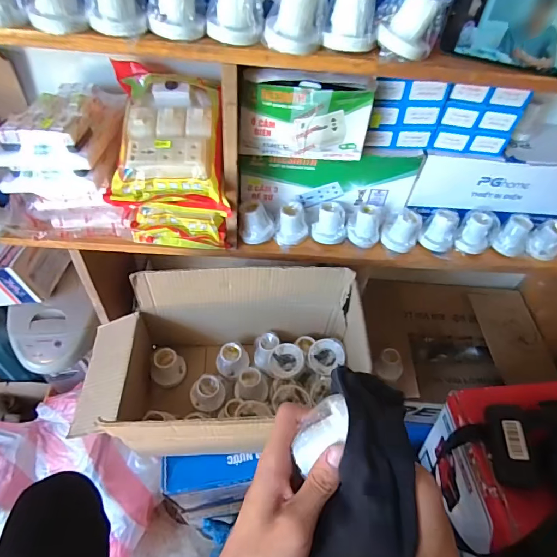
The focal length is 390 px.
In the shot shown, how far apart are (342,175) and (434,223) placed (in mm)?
176

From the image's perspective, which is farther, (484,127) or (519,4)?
(484,127)

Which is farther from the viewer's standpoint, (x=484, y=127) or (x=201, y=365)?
(x=201, y=365)

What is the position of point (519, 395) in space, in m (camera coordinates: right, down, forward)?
(0.367, 0.178, 0.599)

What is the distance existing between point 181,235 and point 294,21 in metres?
0.313

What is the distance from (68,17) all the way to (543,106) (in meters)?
0.666

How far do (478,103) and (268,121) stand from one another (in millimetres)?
293

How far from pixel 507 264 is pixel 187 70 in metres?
0.621

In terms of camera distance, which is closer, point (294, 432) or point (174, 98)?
point (294, 432)

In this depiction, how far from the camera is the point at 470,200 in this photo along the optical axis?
65.2 centimetres

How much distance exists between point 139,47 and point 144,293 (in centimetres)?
31.9

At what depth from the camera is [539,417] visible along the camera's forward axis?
55.4 cm

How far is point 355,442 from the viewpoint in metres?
0.274

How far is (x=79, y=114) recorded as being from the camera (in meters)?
0.516

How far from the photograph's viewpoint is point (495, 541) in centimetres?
51.3

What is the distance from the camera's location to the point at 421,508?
10.22 inches

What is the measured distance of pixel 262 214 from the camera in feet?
2.026

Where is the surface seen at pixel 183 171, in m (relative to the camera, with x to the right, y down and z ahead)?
(-0.122, -0.138, 0.499)

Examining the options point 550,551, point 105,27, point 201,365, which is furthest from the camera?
point 201,365

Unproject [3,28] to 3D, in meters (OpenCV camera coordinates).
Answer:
(-0.272, -0.247, 0.381)

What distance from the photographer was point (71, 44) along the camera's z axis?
0.397 metres

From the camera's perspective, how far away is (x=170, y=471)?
0.591 meters

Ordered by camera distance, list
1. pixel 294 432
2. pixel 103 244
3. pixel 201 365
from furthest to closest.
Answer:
pixel 201 365, pixel 103 244, pixel 294 432
